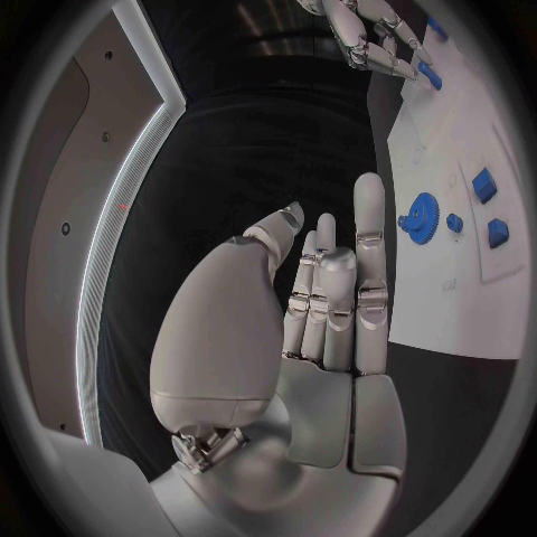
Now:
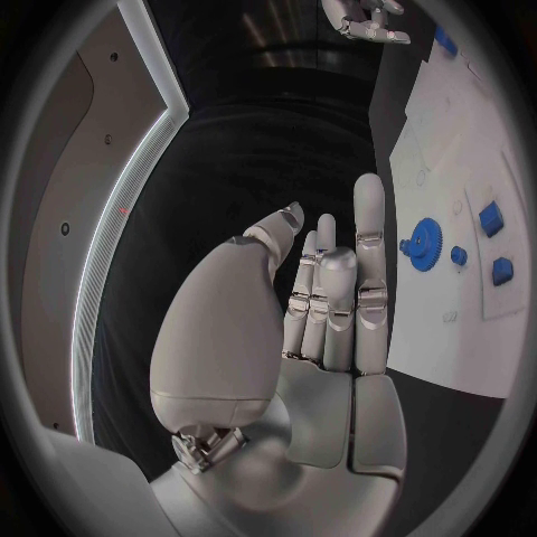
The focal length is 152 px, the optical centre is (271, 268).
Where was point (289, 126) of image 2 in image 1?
[287, 114]
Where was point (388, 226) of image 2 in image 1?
[387, 206]
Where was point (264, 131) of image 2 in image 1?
[262, 119]
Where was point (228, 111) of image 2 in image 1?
[226, 101]
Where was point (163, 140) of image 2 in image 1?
[161, 134]
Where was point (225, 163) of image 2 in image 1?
[224, 153]
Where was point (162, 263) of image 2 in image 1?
[164, 255]
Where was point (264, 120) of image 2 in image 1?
[262, 108]
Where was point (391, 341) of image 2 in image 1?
[392, 316]
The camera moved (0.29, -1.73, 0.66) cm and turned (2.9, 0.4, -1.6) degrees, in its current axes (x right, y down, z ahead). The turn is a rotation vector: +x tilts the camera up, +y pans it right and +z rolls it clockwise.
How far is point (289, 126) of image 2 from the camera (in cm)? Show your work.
Match in image 1: (287, 114)
Lens distortion: too large to triangulate
Depth by eye: about 74.7 cm
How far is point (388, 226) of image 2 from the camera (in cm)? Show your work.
Match in image 1: (387, 206)
Lens distortion: too large to triangulate
Depth by eye: about 28.9 cm
